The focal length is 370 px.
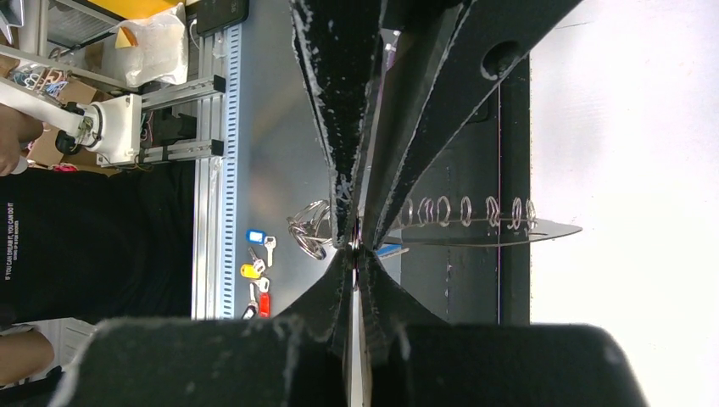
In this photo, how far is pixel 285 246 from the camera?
621 millimetres

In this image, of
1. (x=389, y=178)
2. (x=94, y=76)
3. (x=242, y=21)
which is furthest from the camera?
(x=94, y=76)

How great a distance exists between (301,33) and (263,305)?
0.623 m

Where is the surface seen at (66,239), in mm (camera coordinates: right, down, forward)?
(-642, 72, 792)

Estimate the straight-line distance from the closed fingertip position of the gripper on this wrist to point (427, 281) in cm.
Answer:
36.4

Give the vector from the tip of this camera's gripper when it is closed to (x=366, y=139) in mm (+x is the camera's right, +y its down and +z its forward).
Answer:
(3, -36, -51)

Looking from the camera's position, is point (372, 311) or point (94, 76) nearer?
point (372, 311)

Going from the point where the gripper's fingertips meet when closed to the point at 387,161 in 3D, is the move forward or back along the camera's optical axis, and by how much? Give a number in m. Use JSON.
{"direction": "back", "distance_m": 0.043}

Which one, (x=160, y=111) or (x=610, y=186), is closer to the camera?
(x=610, y=186)

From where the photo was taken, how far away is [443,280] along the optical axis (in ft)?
1.579

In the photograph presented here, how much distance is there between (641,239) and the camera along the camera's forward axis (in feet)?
1.241

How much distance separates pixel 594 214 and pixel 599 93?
0.437 ft

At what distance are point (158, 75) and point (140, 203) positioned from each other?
1537mm

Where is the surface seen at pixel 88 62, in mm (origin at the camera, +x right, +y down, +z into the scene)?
(-1914, -1017, 2552)

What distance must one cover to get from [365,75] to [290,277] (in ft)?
1.853

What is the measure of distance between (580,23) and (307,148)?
0.405 m

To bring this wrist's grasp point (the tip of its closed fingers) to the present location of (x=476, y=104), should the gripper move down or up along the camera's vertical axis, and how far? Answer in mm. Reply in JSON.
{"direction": "up", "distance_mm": 43}

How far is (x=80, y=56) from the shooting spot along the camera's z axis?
8.495 feet

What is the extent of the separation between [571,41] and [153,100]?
80.4 cm

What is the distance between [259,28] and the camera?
2.196ft

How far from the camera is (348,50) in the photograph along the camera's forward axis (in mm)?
77

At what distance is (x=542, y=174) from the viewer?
42.7cm

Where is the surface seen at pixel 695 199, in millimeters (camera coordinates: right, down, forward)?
(332, -7, 358)

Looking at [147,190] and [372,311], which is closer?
[372,311]

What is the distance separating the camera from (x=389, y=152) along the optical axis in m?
0.105

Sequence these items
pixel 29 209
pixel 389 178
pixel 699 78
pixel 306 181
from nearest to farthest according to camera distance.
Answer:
pixel 389 178 < pixel 699 78 < pixel 306 181 < pixel 29 209

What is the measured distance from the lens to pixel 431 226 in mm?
492
